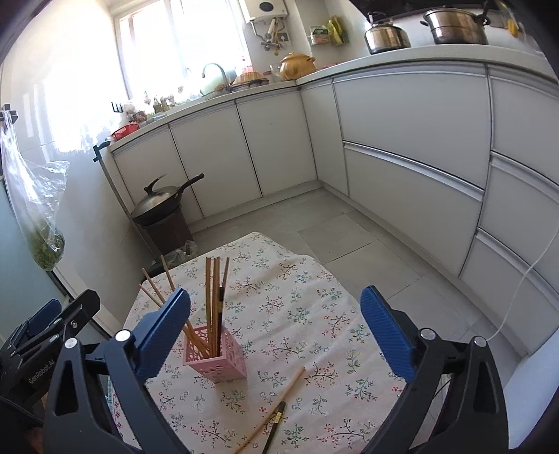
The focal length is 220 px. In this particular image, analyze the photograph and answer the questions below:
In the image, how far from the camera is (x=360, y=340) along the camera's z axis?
0.335 meters

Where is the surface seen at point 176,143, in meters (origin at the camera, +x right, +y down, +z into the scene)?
(-0.577, -0.509, 1.077)

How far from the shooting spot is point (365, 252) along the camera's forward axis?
0.895 meters

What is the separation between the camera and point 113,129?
1.013 metres

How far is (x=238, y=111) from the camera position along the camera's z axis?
110.0 centimetres

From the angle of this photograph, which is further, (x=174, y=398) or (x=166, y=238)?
(x=166, y=238)

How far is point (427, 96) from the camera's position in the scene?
406mm

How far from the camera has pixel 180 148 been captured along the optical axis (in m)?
1.102

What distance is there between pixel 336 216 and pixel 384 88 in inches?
29.85

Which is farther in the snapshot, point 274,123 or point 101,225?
point 274,123

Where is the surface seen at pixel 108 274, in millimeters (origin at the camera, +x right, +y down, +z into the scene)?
(-719, 186, 705)

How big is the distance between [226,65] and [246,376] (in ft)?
6.476

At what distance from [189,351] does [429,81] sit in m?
0.839

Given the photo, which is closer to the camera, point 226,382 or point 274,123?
point 226,382

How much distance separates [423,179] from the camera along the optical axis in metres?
0.578

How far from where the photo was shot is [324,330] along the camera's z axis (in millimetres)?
377

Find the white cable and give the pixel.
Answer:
[524, 279]

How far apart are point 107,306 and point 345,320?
83.7cm
